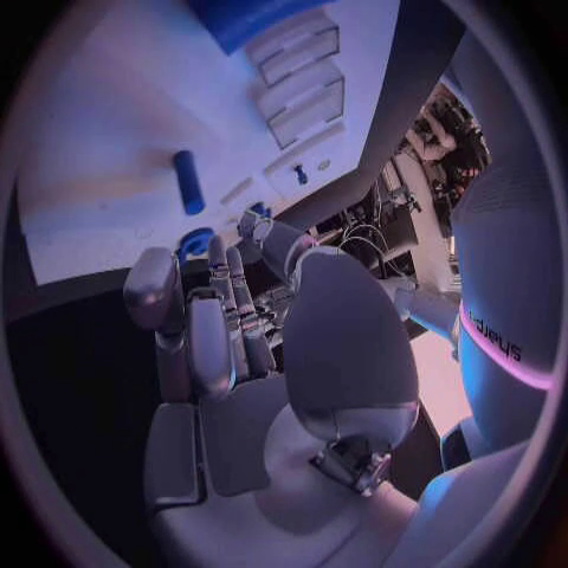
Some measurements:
- farther from camera (the spot at 294,130 vs the spot at 193,184): the spot at 294,130
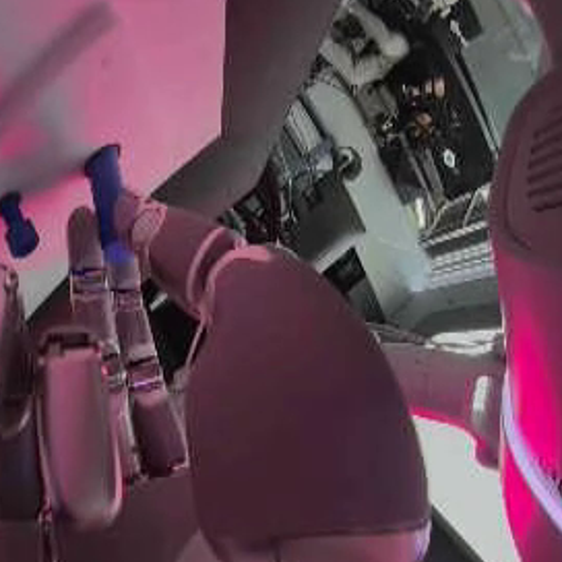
- farther from camera (the spot at 228,63 vs the small blue peg @ 108,197): the spot at 228,63
